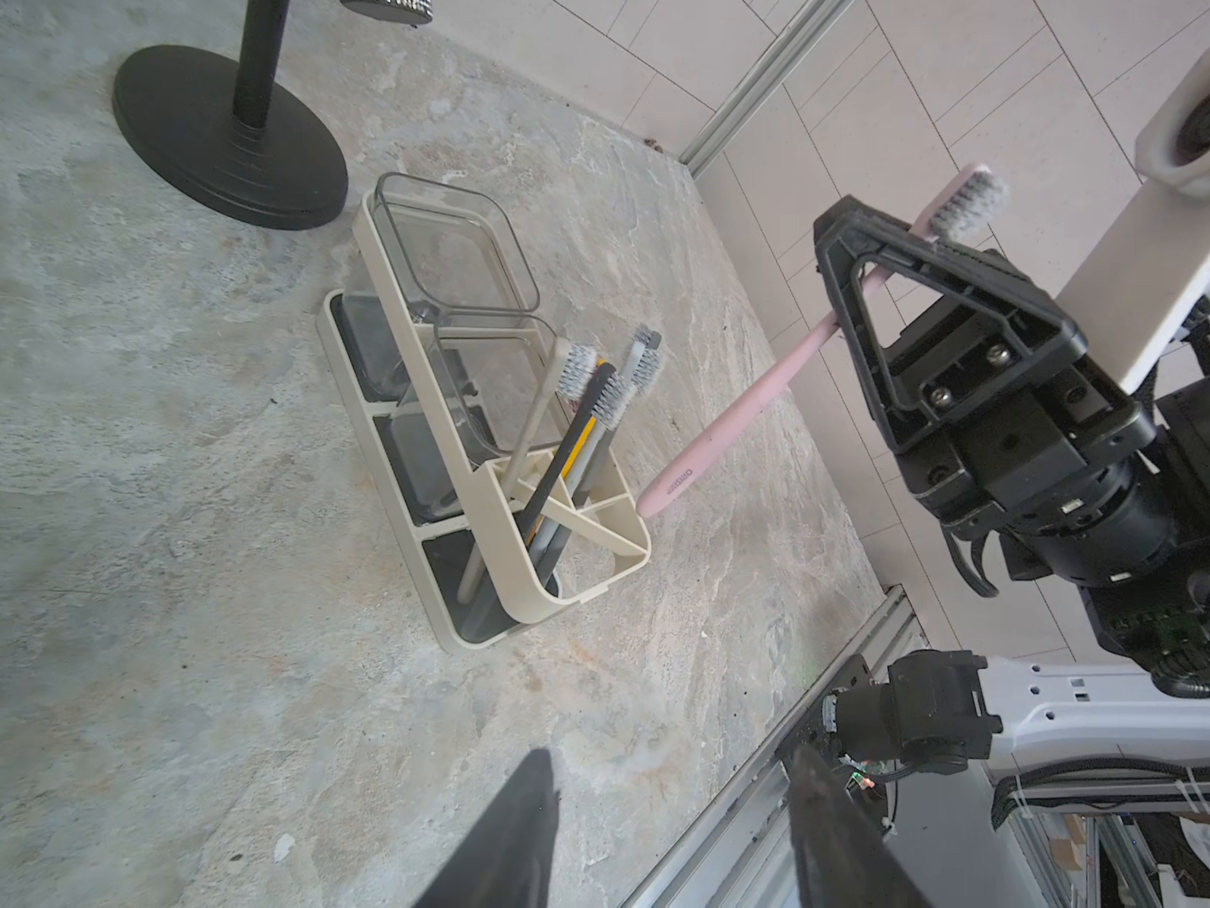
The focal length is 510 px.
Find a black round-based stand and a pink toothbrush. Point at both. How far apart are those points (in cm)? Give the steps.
Black round-based stand: at (212, 123), depth ≈ 30.2 cm
Pink toothbrush: at (972, 196), depth ≈ 16.2 cm
Difference in the image plane ≈ 38.6 cm
Depth difference = 30.2 − 16.2 = 14.0 cm
Total distance = √(difference in the image plane² + depth difference²) = √(38.6² + 14.0²) = 41.1 cm
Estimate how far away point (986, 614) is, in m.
0.704
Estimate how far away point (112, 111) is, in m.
0.280
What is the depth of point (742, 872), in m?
0.377
